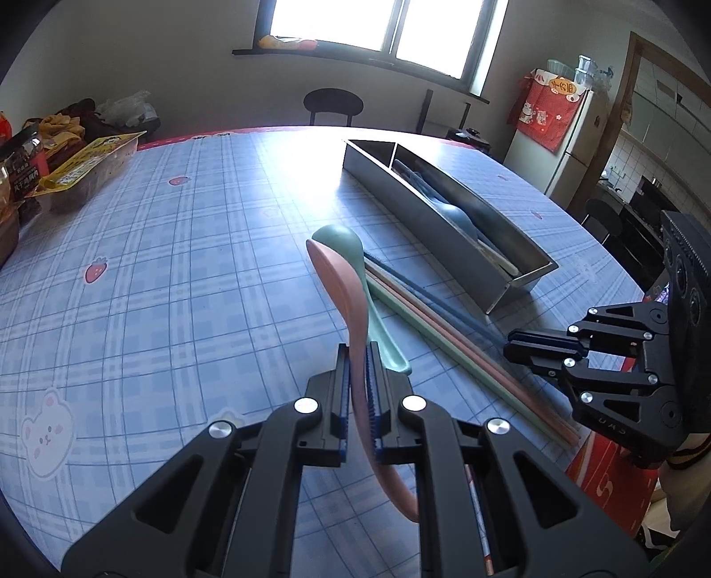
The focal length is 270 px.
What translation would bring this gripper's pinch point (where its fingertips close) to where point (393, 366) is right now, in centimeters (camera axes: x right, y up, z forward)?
(2.1, -1.0, 1.5)

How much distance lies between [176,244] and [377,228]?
181 millimetres

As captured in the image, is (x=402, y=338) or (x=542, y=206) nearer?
(x=402, y=338)

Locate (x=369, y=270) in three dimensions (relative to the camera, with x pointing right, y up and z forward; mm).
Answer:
(11, 11, 202)

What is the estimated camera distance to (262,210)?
0.792 feet

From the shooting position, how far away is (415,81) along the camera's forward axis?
1149 millimetres

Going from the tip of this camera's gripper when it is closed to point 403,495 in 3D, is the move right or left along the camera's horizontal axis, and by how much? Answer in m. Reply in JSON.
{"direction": "right", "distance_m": 0.019}

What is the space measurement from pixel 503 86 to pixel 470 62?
0.943ft

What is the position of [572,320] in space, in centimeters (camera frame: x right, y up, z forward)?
(22.7, -3.7, 21.9)

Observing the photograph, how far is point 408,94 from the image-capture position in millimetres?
1196

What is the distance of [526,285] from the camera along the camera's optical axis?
207mm

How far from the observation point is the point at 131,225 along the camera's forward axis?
194mm

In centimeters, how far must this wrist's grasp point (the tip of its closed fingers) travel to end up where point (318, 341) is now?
3.4

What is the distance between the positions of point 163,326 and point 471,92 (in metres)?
2.026

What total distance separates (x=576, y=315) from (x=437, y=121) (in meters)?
1.568

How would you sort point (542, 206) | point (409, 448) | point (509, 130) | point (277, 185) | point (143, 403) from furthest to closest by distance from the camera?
point (509, 130) > point (542, 206) > point (277, 185) > point (143, 403) > point (409, 448)

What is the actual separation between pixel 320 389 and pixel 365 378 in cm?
2.2

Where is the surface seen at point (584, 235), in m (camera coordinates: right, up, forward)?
(0.490, 0.107, 0.426)

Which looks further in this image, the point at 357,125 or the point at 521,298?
the point at 357,125

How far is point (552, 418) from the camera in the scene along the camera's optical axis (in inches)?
5.36

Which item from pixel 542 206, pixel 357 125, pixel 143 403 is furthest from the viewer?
pixel 357 125

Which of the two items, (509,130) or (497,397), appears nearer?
(497,397)

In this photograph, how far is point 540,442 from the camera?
0.411ft

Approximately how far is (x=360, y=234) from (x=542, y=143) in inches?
73.44

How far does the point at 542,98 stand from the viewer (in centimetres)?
118.0

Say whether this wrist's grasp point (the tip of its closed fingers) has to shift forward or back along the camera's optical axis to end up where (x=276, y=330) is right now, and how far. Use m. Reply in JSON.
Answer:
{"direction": "forward", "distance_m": 0.026}

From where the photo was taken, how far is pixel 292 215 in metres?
0.244
